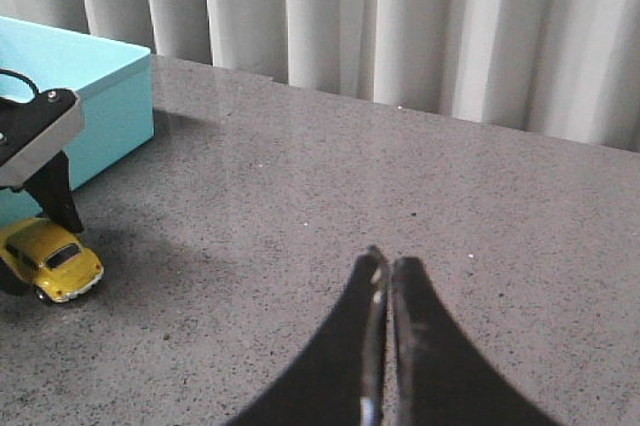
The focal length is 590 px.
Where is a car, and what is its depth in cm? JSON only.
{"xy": [44, 257], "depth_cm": 44.1}
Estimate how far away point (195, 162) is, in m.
0.63
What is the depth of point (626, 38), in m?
0.65
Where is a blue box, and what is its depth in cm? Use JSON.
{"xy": [111, 117], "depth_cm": 58.5}
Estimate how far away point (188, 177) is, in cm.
60.3
